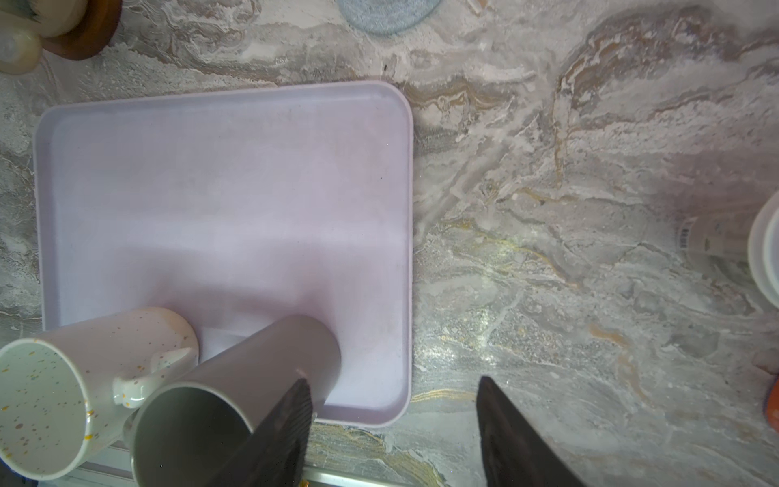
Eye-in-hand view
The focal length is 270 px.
If this image were split down the middle into two tiles, which tile would lack the wooden disc at pixel x=85, y=41, right or left?
A: left B: right

B: right

Pulling the wooden disc at pixel x=85, y=41 to centre it in the picture: is the trailing edge its right or left side?
A: right B: left

B: left

